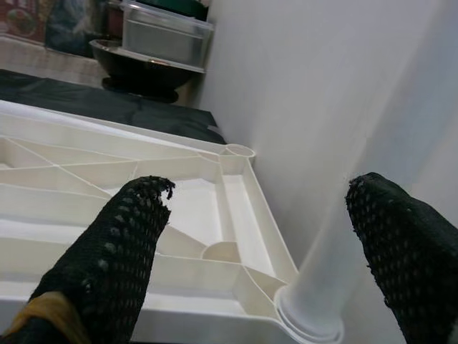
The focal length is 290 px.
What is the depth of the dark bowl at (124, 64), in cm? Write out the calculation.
True span ~ 28.7 cm
Edges: (93, 53), (181, 85)
Span in pixels = sqrt((181 - 93)**2 + (85 - 53)**2) = 94 px
Distance = focal length * true span / span in pixels = 290 * 28.7 / 94 = 88.5 cm
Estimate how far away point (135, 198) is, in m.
0.080
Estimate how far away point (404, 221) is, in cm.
7.3
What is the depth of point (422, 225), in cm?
6.9
